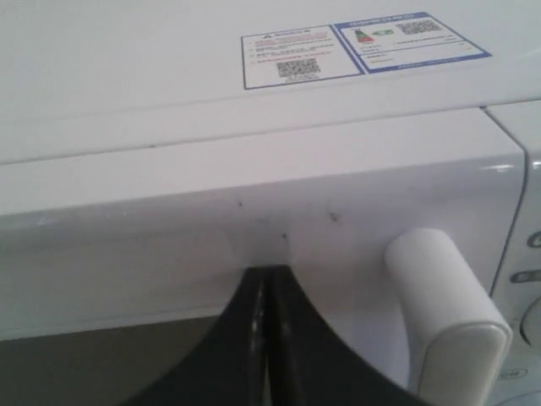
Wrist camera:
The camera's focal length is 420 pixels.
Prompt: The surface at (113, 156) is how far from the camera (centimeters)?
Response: 12.9cm

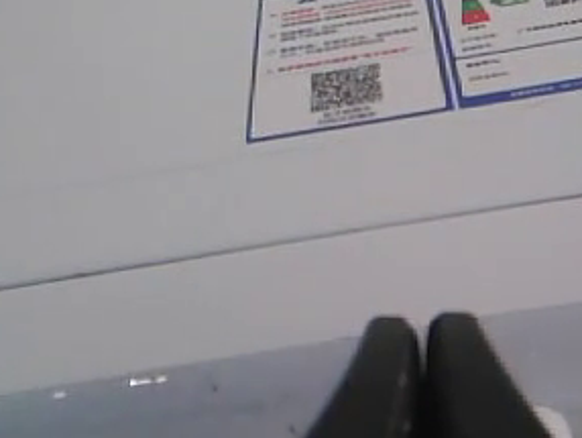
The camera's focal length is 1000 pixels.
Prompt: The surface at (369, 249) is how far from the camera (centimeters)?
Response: 18.5cm

